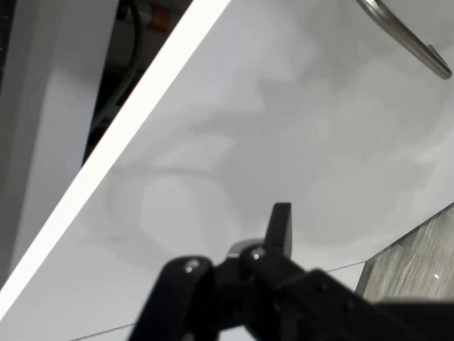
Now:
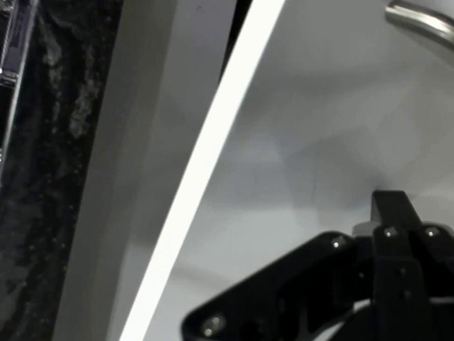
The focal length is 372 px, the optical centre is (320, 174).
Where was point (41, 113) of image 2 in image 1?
out of view
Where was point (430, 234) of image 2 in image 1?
on the gripper
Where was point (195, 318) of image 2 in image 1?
on the gripper
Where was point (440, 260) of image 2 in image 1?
on the gripper
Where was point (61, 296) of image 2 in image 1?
[2, 91]
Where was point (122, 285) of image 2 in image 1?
[50, 98]
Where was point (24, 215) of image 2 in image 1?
out of view
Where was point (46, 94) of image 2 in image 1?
out of view
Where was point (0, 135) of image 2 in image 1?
out of view
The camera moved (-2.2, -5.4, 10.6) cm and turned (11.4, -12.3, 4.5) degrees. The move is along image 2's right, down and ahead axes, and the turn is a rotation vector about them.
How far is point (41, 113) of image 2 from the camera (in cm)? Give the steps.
In image 1: out of view, so can't triangulate
Estimated depth ≈ 19.0 cm
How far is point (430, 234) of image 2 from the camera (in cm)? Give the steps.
In image 1: it moves with the camera, so can't triangulate
Estimated depth ≈ 12.6 cm
